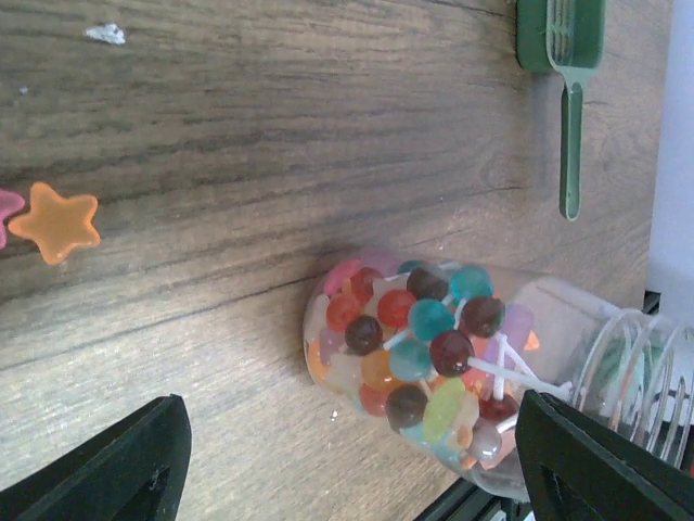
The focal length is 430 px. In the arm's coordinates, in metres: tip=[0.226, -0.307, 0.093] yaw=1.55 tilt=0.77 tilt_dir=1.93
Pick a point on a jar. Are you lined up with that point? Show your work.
Jar: at (435, 346)
Where the gripper would land if lowered vertically: (200, 329)
Gap right in the picture ≈ 0.049 m
Gap up in the picture ≈ 0.000 m
Picture right, in the arm's axes = (cos(yaw), sin(yaw)) = (cos(1.55), sin(1.55)) = (0.021, 1.000)
Picture up, in the arm's axes = (-sin(yaw), cos(yaw)) = (-1.000, 0.021)
Move = gap right × picture right + gap up × picture up = 0.049 × (0.021, 1.000) + 0.000 × (-1.000, 0.021) = (0.001, 0.049) m
Target = tip + move = (0.226, -0.307) + (0.001, 0.049) = (0.227, -0.258) m
Length of the move = √(0.001² + 0.049²) = 0.049 m
Lined up (within 0.02 m)? 0.049 ≥ 0.02, so no
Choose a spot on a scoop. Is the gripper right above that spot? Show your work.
Scoop: at (560, 37)
Where the gripper would land if lowered vertically: (200, 329)
Gap right in the picture ≈ 0.275 m
Gap up in the picture ≈ 0.158 m
Picture right, in the arm's axes = (cos(yaw), sin(yaw)) = (cos(1.55), sin(1.55)) = (0.021, 1.000)
Picture up, in the arm's axes = (-sin(yaw), cos(yaw)) = (-1.000, 0.021)
Move = gap right × picture right + gap up × picture up = 0.275 × (0.021, 1.000) + 0.158 × (-1.000, 0.021) = (-0.152, 0.278) m
Target = tip + move = (0.226, -0.307) + (-0.152, 0.278) = (0.074, -0.029) m
Length of the move = √((-0.152)² + 0.278²) = 0.317 m
Lined up (within 0.02 m)? 0.317 ≥ 0.02, so no
